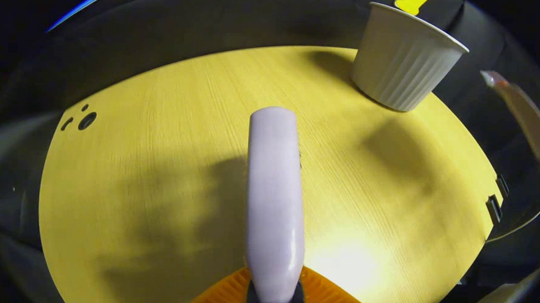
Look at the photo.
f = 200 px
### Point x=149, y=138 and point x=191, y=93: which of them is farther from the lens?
Between point x=149, y=138 and point x=191, y=93, the one lying at greater depth is point x=191, y=93.

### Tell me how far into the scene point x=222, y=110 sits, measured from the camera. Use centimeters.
In this image, the depth of point x=222, y=110 is roughly 27.7cm.

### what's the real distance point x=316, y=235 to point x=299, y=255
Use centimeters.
The vector from point x=316, y=235 to point x=299, y=255 has a length of 10.5cm.

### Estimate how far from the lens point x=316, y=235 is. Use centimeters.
In this image, the depth of point x=316, y=235 is roughly 18.6cm.

